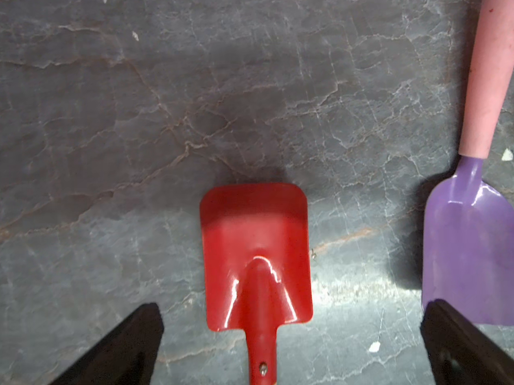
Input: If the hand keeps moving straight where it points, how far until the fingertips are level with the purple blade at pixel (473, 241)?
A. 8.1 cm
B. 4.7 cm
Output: A
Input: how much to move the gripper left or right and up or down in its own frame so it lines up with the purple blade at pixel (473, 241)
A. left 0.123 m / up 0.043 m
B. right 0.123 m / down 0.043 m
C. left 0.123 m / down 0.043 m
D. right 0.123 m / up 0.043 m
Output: B
